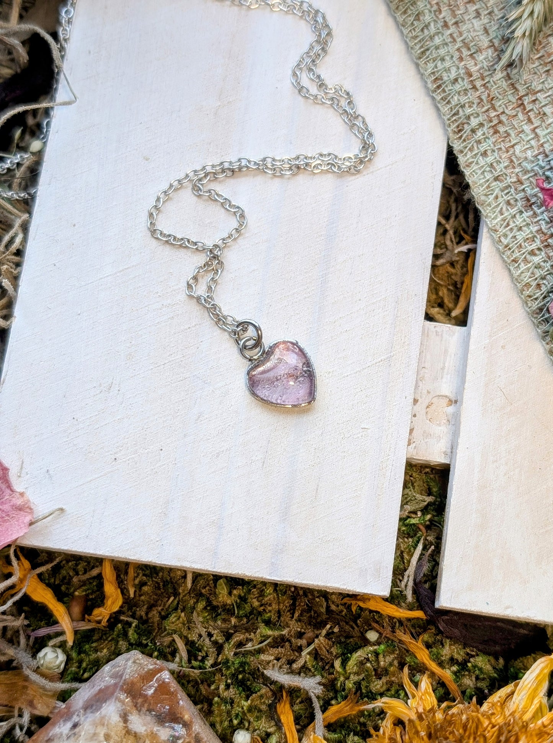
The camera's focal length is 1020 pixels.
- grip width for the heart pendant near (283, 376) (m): 0.011
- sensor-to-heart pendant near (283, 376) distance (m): 0.154
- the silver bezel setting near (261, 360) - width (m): 0.011
